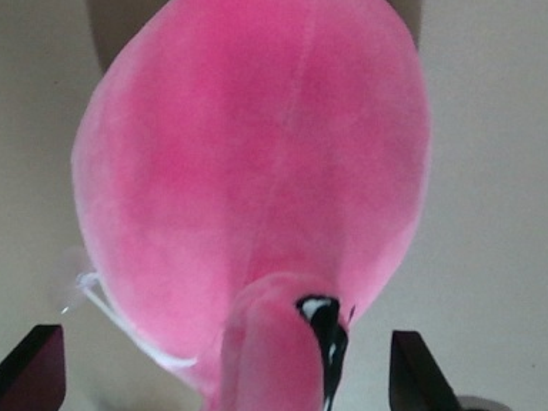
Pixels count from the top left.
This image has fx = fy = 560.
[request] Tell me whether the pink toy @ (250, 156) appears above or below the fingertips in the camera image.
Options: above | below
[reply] above
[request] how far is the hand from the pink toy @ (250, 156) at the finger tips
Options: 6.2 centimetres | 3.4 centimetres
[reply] 6.2 centimetres
